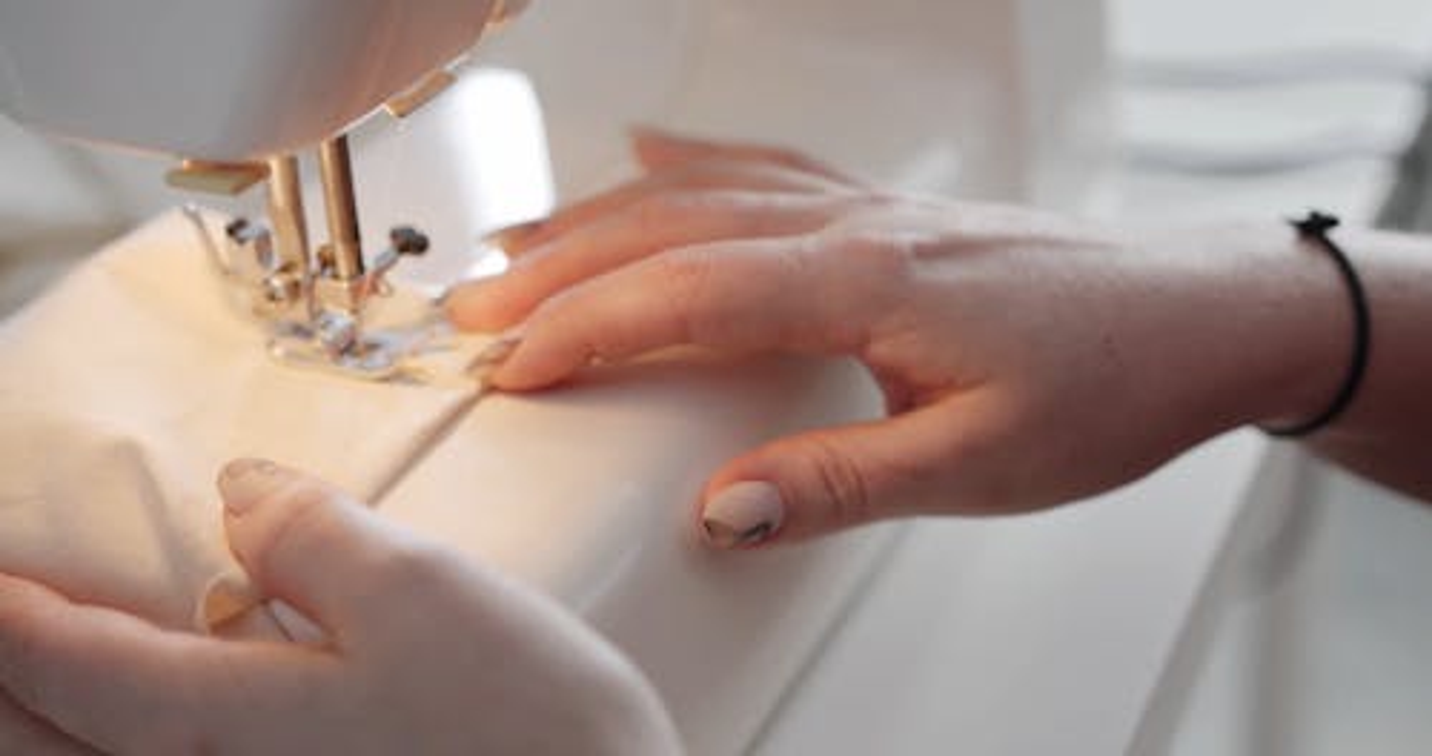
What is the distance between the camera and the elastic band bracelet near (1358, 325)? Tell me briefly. Somewhere near 559 millimetres.
